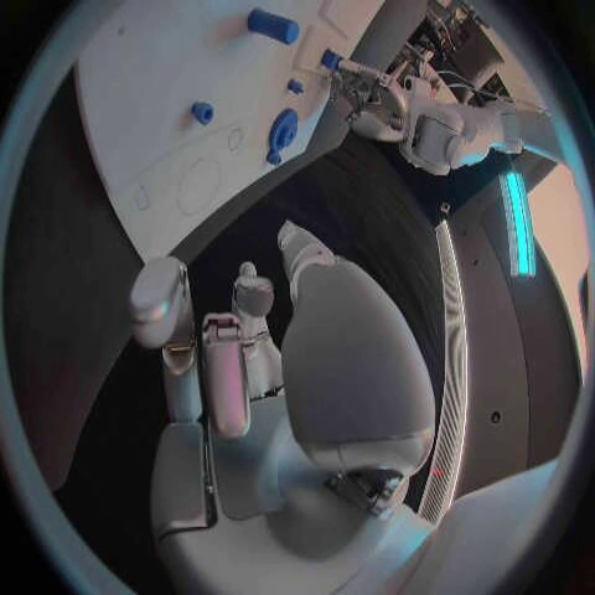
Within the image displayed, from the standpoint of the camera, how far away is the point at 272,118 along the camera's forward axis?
183 millimetres

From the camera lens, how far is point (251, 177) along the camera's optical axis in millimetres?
252

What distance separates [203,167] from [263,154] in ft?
0.397

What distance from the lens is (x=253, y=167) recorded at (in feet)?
0.780

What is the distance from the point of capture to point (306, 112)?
0.236 m

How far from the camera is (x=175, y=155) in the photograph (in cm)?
10.7

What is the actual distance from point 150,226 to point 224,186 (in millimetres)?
116

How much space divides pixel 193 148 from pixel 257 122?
95 mm

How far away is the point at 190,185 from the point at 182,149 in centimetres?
4.2

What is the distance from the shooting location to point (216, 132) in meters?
0.129

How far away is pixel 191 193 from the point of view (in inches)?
6.25

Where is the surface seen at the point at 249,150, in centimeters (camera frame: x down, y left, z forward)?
(-16.6, 6.0, 19.8)

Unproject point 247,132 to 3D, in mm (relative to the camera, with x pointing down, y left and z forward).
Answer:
(-166, 56, 167)

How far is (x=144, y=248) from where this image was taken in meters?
0.135

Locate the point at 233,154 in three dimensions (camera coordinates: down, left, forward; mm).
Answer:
(-146, 75, 177)

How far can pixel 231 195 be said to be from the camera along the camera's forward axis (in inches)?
9.38
